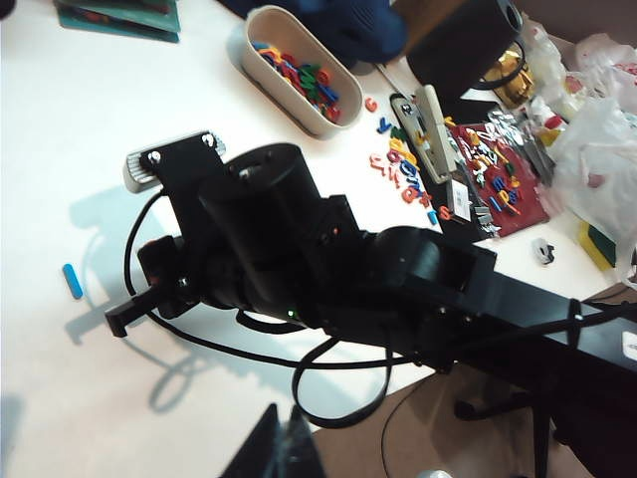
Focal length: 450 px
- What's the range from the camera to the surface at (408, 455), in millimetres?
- 1526 millimetres
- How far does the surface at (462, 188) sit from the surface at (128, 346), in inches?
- 22.9 inches
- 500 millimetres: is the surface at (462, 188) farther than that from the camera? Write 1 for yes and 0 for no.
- 1
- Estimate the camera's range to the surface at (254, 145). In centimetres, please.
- 56.7 centimetres
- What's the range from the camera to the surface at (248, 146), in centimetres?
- 56.1 centimetres
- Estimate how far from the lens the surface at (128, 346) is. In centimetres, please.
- 40.6 centimetres
